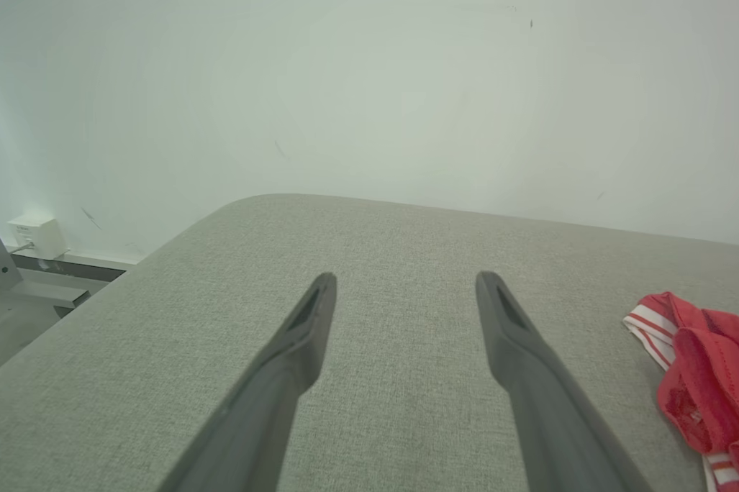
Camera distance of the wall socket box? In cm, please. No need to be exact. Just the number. 73
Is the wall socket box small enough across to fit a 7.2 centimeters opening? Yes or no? No.
